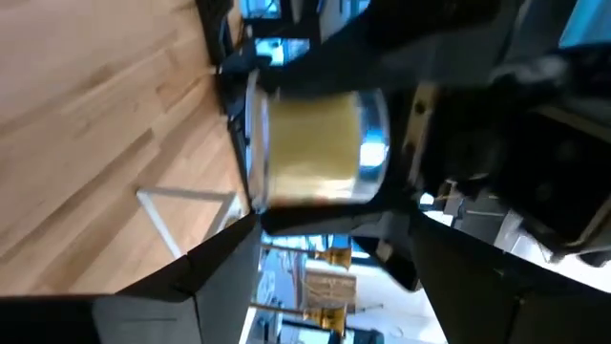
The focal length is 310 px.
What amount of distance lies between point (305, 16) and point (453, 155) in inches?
39.88

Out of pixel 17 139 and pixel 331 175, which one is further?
pixel 17 139

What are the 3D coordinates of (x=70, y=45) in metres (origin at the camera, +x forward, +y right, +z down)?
(0.335, -0.265, -0.139)

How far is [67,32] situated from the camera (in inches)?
13.02

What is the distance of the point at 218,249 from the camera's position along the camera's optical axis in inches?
2.98

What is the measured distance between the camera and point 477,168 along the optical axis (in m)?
0.142

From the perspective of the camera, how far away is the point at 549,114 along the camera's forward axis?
124mm

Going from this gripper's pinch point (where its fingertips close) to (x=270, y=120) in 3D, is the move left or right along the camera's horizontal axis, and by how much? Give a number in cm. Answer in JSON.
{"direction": "left", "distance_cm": 2.3}

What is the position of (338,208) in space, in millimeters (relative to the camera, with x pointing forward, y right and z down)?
(129, 11, 15)

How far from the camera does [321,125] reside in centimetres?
10.2

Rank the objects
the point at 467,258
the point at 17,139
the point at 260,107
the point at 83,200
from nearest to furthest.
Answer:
the point at 467,258 < the point at 260,107 < the point at 17,139 < the point at 83,200

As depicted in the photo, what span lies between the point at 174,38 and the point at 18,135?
0.287 m

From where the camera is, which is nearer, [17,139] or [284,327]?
[17,139]

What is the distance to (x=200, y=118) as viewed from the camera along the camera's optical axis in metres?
0.604

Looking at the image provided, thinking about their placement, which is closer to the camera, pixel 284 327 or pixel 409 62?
pixel 409 62

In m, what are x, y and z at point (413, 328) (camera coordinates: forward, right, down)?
(5.384, 1.794, 2.724)

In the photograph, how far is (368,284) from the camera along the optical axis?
225.41 inches

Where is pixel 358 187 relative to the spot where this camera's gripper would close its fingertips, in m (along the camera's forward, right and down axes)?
(0.007, 0.007, -0.013)

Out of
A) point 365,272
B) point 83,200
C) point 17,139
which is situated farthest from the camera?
point 365,272

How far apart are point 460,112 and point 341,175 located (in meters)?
0.070

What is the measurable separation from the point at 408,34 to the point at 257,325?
388.2 centimetres

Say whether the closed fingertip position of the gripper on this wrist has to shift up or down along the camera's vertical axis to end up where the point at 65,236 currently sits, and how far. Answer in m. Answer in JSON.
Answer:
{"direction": "down", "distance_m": 0.053}

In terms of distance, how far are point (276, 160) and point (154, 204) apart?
1.496 ft

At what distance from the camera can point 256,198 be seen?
0.115 metres

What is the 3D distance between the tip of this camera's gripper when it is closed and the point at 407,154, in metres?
0.065

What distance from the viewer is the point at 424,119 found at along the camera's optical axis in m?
0.145

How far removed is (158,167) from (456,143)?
0.467 m
